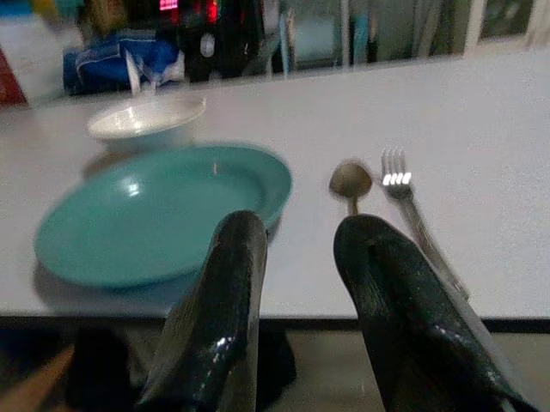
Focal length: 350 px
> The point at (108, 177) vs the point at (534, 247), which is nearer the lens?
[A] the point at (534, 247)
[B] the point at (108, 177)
A
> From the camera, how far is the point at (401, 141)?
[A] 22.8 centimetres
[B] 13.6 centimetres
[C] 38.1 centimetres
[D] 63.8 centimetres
C
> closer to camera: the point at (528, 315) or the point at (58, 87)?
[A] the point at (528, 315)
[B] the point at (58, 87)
A
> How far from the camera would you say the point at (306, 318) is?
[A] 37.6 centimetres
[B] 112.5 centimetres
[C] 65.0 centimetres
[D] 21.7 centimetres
D
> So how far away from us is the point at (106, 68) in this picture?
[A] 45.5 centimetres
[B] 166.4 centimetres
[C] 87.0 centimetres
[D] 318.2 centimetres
C
